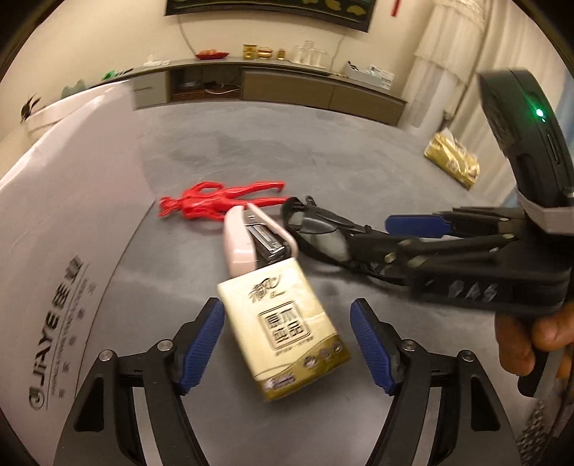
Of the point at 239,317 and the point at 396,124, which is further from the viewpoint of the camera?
the point at 396,124

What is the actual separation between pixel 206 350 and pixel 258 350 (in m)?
0.03

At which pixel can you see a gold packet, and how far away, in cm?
(452, 161), 33.8 cm

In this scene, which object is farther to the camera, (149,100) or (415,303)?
(149,100)

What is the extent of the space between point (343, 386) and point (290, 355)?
5.5cm

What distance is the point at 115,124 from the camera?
99mm

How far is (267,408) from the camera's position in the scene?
0.10 metres

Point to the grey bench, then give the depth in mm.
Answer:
(358, 168), 280 mm

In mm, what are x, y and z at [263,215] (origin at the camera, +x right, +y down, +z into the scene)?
(-17, -20, 162)

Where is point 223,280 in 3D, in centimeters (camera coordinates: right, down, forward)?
(-4.5, 2.8, 15.2)

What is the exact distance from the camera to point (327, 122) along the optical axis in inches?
14.57

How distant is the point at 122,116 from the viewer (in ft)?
0.34

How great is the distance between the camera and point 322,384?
11.8 cm

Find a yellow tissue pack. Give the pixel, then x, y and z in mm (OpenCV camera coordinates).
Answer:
(283, 337), at (-2, 48, 104)

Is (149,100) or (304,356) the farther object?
(149,100)

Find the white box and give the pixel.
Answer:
(64, 222)

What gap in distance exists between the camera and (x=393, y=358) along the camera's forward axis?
0.212 feet

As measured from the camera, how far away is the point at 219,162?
0.24 metres

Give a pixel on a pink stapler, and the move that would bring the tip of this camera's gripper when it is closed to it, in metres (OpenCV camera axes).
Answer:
(250, 240), offset (-0.024, -0.036, 0.017)

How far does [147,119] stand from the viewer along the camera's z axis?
0.31m

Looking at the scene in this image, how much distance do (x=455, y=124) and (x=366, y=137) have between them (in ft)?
5.30

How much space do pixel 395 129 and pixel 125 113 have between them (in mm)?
547
